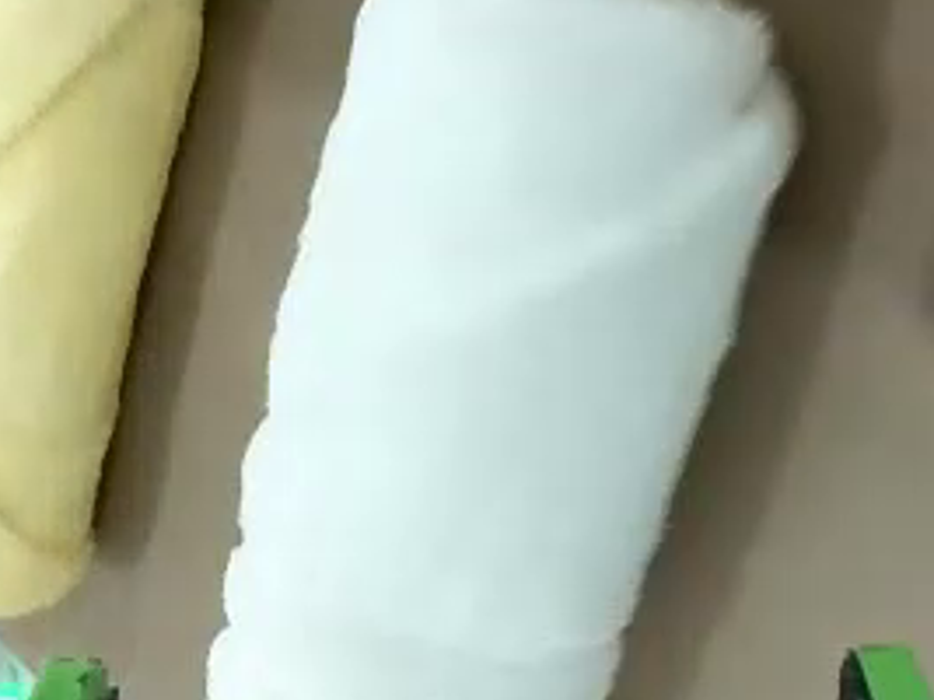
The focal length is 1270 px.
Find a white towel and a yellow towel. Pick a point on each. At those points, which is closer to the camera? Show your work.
White towel: at (498, 456), depth ≈ 22.2 cm
Yellow towel: at (33, 313), depth ≈ 32.6 cm
Compare the depths: 22.2 < 32.6
Closer to the camera: white towel
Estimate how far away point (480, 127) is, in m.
0.21
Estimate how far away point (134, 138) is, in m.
0.33
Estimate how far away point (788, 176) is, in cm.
25.2
